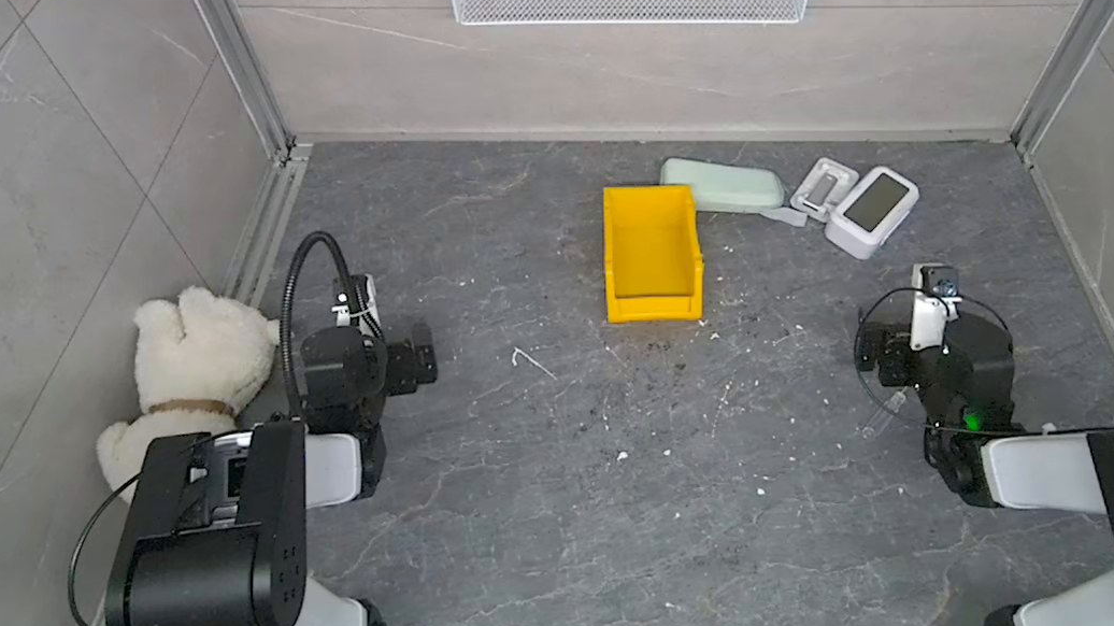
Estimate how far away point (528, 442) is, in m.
0.920
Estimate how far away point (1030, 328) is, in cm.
102.5
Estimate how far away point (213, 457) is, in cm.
52.0
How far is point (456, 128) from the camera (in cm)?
126.8
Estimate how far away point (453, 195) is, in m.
1.167
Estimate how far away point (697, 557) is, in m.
0.837
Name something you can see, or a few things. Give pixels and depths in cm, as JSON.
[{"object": "white digital display device", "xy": [881, 204], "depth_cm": 109.4}, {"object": "white teddy bear", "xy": [200, 357], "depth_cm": 88.3}, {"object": "small white open box", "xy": [818, 195], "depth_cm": 114.4}, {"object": "yellow plastic bin", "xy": [653, 259], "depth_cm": 106.1}]
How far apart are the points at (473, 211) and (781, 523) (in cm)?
59.1
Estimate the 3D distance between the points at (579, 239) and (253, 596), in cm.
70.5
